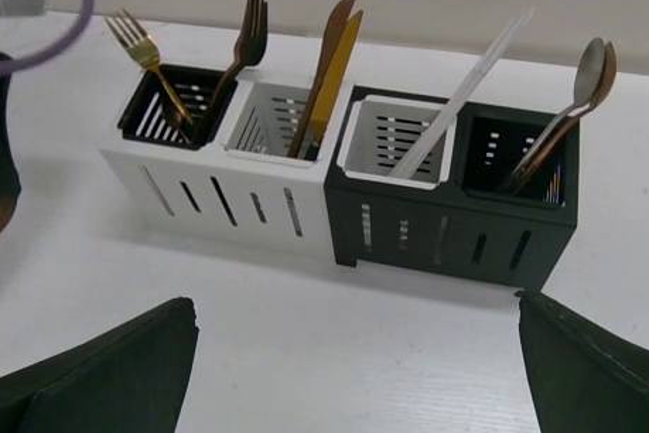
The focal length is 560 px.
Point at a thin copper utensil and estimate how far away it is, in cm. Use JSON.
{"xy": [337, 21], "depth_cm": 43.7}
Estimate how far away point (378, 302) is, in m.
0.510
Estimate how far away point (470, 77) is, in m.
0.420
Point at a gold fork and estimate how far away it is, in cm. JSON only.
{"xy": [136, 40], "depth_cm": 47.4}
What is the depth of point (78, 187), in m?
0.581
